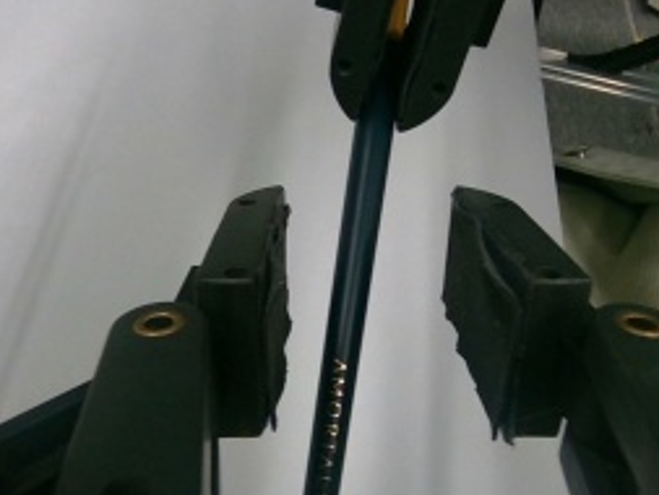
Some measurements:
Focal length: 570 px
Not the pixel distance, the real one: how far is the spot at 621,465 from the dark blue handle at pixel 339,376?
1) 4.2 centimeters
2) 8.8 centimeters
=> 1
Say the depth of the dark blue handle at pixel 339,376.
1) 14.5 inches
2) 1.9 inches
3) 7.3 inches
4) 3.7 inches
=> 4
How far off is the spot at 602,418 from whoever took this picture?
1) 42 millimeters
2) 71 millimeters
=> 2
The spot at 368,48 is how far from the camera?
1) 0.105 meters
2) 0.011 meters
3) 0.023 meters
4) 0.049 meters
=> 1
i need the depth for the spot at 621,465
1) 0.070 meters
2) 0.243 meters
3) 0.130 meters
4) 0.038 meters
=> 1
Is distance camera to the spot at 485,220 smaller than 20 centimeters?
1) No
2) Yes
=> 2
